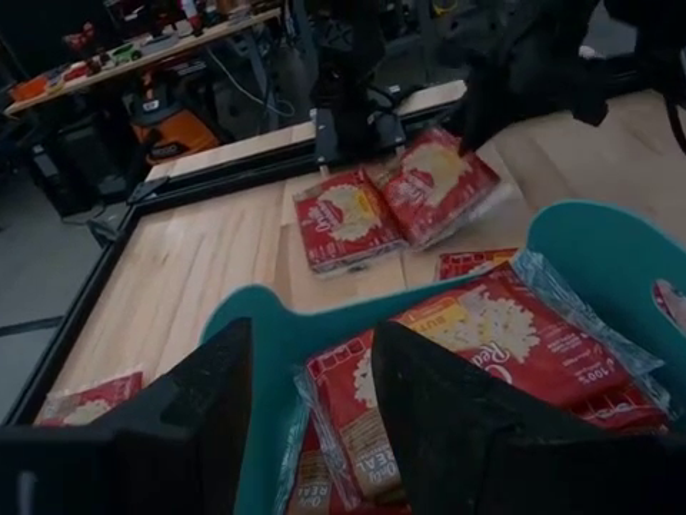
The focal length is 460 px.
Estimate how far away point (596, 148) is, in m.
0.51
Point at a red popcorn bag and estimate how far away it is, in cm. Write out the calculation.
Pixel: (349, 231)
Edges: (303, 241), (383, 204)
Size in pixels = sqrt((383 - 303)^2 + (241 - 204)^2) = 88 px
True size ≈ 10.3 cm
Depth = focal length * true size / size in pixels = 460 * 10.3 / 88 = 53.8 cm
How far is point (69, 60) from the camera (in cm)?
336.4
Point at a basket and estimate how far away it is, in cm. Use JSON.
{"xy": [603, 245], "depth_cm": 28.2}
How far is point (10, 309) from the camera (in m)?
2.50
